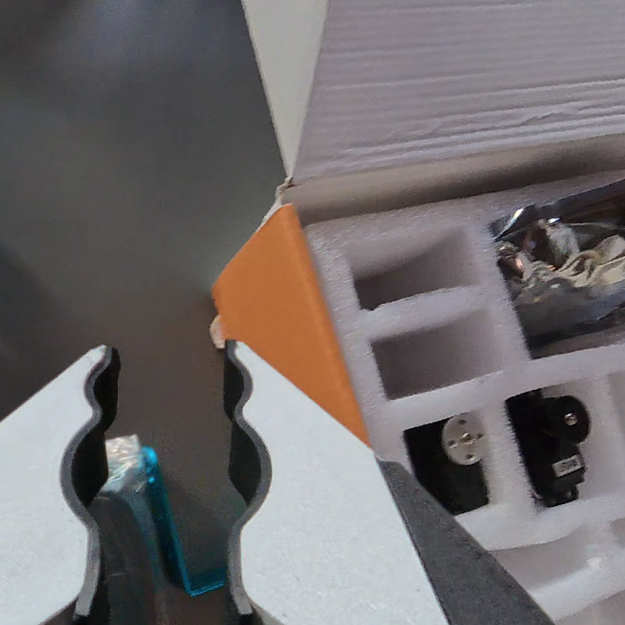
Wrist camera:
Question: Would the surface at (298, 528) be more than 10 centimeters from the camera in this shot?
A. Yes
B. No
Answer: B

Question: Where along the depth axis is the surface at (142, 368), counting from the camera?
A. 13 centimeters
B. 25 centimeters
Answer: B

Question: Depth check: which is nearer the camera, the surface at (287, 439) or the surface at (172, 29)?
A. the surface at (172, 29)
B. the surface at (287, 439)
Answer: B

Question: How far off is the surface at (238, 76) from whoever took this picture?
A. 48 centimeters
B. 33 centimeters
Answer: B

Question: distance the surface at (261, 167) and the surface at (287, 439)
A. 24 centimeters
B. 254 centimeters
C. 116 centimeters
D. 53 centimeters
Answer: A

